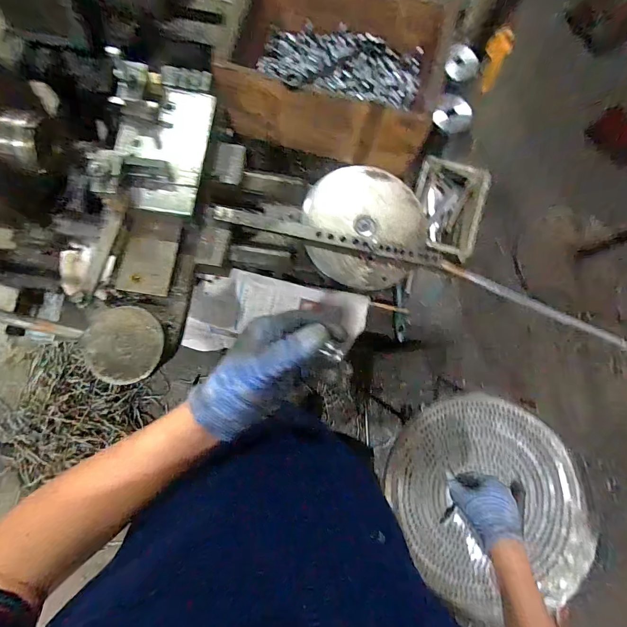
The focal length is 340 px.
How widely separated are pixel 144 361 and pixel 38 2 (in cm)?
55.1

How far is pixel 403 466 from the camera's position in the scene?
65.8 cm

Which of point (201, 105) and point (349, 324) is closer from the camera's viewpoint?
point (201, 105)

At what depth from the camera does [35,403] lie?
1238 millimetres

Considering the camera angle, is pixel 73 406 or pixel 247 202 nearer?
pixel 247 202

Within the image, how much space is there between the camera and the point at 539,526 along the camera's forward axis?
650 mm

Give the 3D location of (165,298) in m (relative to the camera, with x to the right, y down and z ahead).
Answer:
(-0.208, -0.022, 0.481)

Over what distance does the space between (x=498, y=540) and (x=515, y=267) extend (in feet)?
4.105

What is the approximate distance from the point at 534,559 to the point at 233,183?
0.849 m

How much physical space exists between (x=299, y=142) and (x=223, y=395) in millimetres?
538

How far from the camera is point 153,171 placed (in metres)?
0.441

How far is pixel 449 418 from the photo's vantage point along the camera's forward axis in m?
0.676

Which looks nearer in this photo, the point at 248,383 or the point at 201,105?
the point at 248,383

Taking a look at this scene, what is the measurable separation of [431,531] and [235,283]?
1.904ft

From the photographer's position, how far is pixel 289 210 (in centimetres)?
56.0

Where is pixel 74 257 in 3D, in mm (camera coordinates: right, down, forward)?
(-424, -99, 609)

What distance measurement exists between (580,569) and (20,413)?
1.655 metres

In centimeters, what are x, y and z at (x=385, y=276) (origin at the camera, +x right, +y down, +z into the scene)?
(10.6, -5.5, 50.6)

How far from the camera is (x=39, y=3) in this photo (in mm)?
502

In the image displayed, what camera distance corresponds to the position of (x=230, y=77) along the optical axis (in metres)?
0.569

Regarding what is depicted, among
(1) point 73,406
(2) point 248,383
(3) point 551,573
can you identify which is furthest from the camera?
(1) point 73,406

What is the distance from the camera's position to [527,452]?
670mm

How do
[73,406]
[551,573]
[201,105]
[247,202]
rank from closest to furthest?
[201,105] → [247,202] → [551,573] → [73,406]
